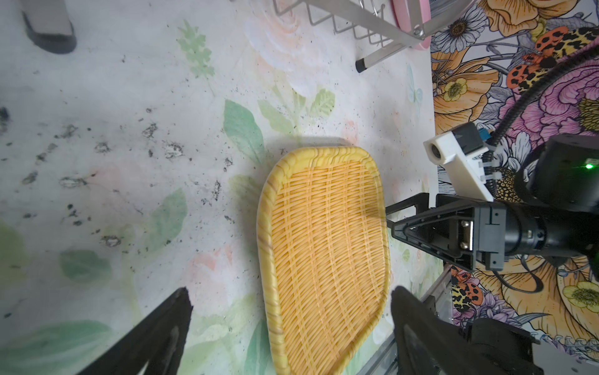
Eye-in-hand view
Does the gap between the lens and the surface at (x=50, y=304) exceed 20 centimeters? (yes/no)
No.
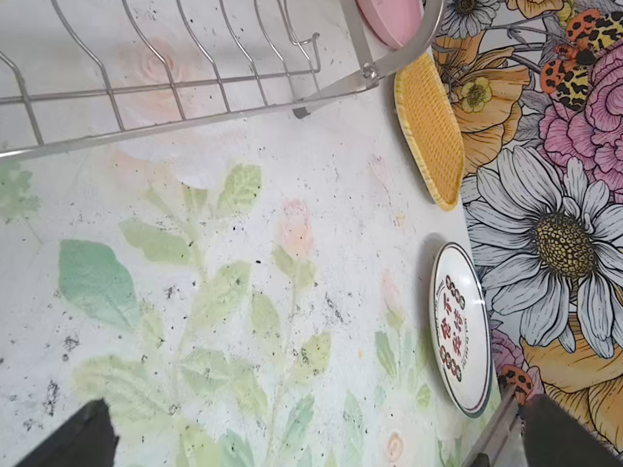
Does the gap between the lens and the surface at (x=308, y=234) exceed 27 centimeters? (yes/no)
Yes.
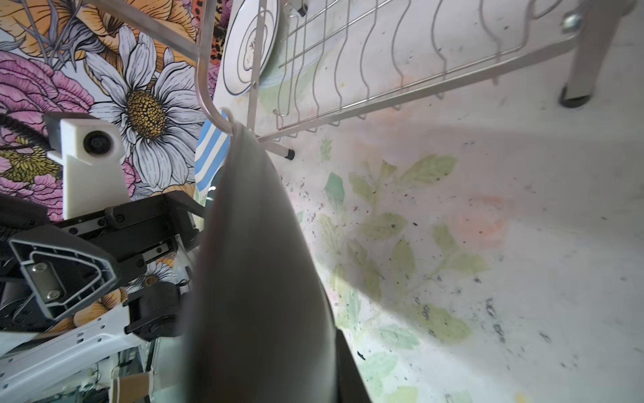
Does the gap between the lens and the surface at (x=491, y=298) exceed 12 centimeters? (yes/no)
Yes.
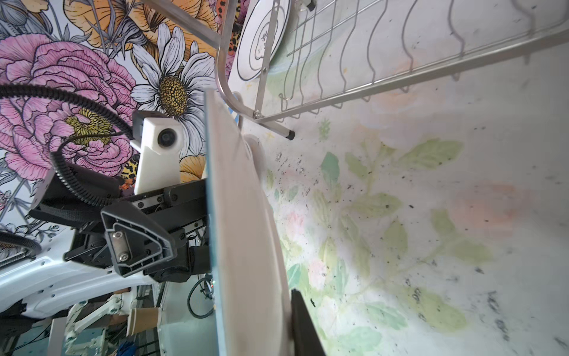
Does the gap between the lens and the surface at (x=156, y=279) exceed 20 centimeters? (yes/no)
Yes.
